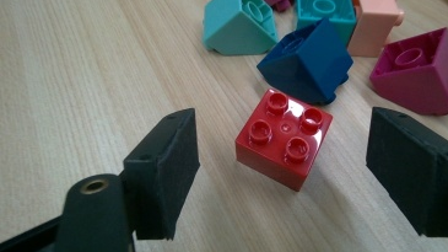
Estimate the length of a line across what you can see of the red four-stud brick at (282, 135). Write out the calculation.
True span ≈ 3.5 cm
Edge pixels: (264, 173), (300, 101)
Span in pixels = √((300 − 264)² + (173 − 101)²) = 80 px
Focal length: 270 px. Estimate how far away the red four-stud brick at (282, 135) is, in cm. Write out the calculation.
Distance = focal length × true span / span in pixels = 270 × 3.5 / 80 = 11.8 cm
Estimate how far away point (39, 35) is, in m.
0.160
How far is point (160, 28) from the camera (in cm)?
16.7
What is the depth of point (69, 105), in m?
0.134
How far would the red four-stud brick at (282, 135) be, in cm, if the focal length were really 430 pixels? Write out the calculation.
Distance = focal length × true span / span in pixels = 430 × 3.5 / 80 = 18.8 cm
